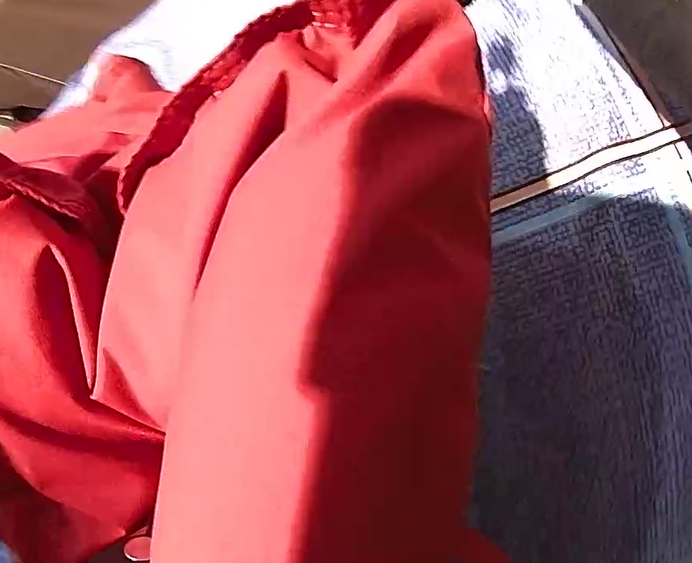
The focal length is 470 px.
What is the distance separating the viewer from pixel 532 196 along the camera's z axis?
20.1 cm

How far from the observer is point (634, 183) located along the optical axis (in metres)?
0.180

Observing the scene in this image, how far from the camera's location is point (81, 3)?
0.766 meters

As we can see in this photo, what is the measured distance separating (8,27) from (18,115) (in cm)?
28.8

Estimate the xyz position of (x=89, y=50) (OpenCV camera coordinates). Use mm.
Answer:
(-565, -566, 891)

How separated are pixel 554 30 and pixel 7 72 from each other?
3.726 feet

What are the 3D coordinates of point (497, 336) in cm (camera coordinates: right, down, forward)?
(6.8, 2.3, 20.3)

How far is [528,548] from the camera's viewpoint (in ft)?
0.591

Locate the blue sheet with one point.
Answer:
[615,378]

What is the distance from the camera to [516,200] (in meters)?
0.204

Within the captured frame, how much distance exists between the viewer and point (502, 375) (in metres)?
0.199

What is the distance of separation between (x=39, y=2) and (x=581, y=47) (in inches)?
40.10

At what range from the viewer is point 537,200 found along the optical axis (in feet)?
0.655

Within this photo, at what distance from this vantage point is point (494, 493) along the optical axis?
0.631 ft
